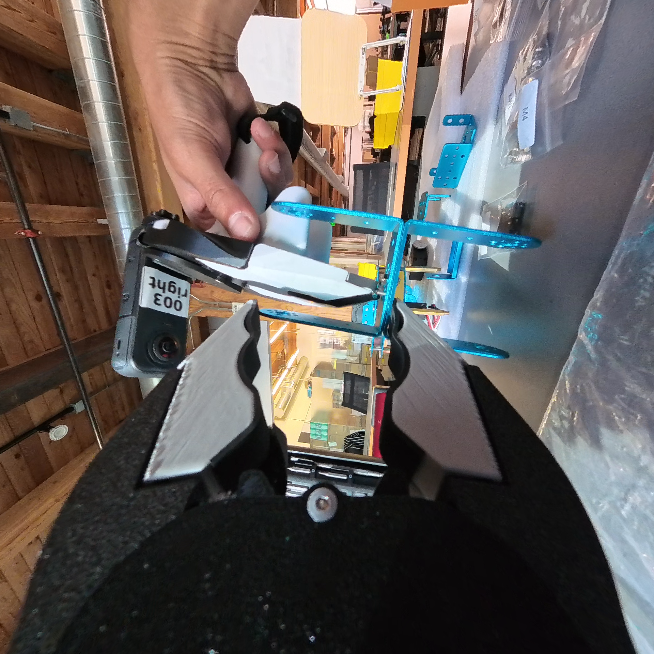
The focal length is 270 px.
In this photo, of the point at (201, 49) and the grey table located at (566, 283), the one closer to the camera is the grey table located at (566, 283).
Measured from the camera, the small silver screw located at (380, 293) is 14.2 centimeters away.
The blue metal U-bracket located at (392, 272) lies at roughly 13.4 centimeters from the camera.
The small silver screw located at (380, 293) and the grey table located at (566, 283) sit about 8.2 centimeters from each other.
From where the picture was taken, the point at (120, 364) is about 18.2 centimeters away.
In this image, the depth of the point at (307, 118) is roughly 103.9 centimeters.
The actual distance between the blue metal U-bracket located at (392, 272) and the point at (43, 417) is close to 337.2 centimeters.
